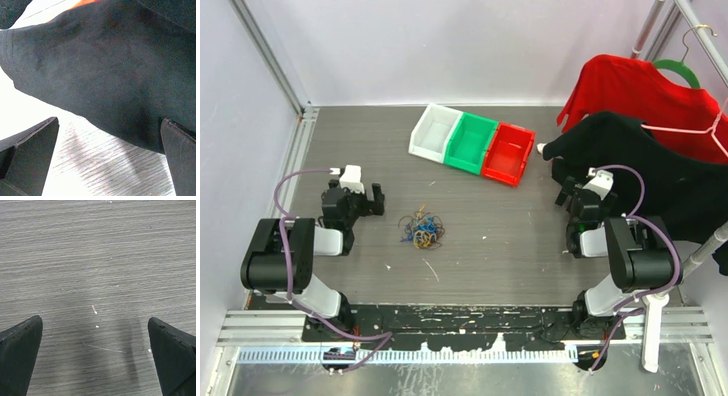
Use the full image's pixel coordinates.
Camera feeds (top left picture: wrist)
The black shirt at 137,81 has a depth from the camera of 160 millimeters.
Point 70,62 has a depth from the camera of 171 millimeters.
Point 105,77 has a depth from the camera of 165 millimeters.
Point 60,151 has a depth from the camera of 175 millimeters.
